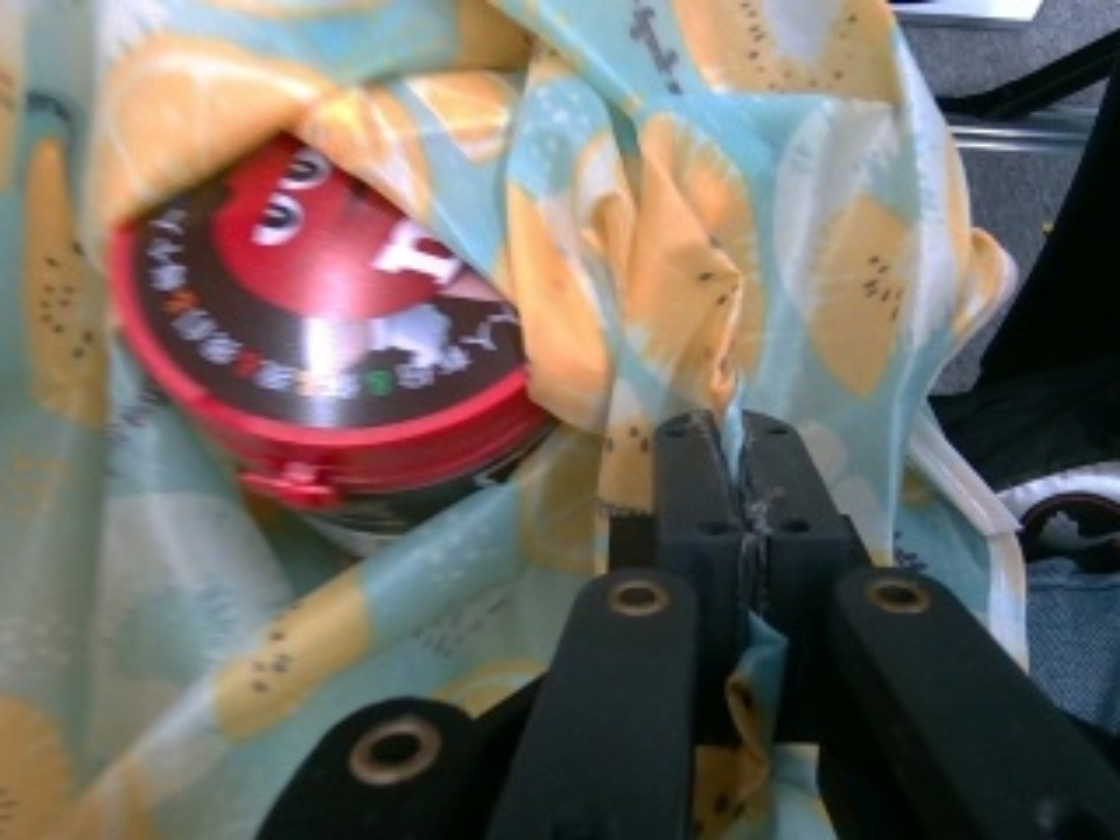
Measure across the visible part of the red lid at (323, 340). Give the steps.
Actual size ≈ 3.6 cm
Endpoints: (219, 435), (437, 238)
Apparent size = sqrt((437 - 219)^2 + (435 - 238)^2) = 294 px
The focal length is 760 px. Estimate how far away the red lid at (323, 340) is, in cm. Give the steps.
Depth = focal length * actual size / apparent size = 760 * 3.6 / 294 = 9.3 cm
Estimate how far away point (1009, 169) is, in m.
1.021
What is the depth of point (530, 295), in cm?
9.6
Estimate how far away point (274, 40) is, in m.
0.098
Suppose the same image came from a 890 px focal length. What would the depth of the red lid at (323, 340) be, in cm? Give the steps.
Depth = focal length * actual size / apparent size = 890 * 3.6 / 294 = 10.9 cm
